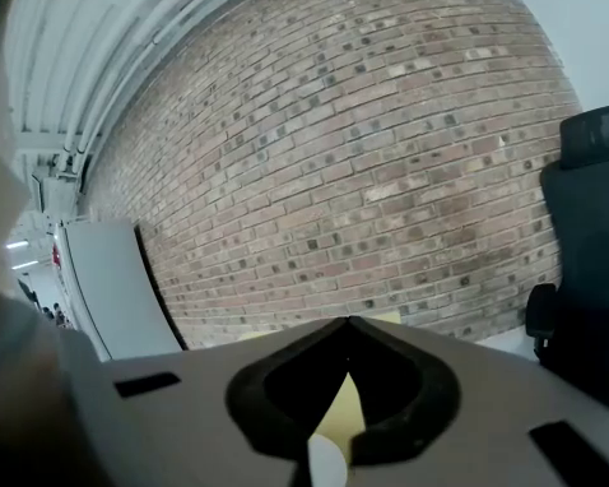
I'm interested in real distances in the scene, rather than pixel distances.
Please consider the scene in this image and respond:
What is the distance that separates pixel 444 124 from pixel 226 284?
1.207m

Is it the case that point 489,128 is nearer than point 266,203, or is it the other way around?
point 489,128

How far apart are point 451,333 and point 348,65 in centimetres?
115.8

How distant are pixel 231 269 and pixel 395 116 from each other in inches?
38.81

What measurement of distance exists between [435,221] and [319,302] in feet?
1.870

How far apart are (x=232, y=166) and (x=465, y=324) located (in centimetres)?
121.5

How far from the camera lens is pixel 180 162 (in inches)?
38.15

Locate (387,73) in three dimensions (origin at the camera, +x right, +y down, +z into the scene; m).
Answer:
(0.269, -0.606, 0.483)

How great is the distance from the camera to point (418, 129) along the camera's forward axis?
50.1 centimetres

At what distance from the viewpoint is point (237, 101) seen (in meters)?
0.745

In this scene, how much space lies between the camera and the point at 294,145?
0.691 meters

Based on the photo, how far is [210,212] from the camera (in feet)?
3.088

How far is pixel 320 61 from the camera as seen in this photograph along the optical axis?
564 mm

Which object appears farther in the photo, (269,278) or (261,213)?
(269,278)

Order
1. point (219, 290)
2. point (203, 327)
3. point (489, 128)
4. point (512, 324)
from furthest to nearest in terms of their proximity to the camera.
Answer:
1. point (203, 327)
2. point (219, 290)
3. point (512, 324)
4. point (489, 128)

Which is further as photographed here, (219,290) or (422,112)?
(219,290)

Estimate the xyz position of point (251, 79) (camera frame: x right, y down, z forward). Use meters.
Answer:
(-0.274, -0.715, 0.694)

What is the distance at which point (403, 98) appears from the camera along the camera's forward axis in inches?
19.33

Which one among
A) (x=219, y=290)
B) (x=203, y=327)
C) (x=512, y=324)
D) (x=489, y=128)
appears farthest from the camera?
(x=203, y=327)

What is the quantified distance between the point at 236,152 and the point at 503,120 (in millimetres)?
1087

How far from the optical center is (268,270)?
0.881m

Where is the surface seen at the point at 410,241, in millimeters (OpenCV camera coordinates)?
(372, -1, 609)

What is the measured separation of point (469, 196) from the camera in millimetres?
487
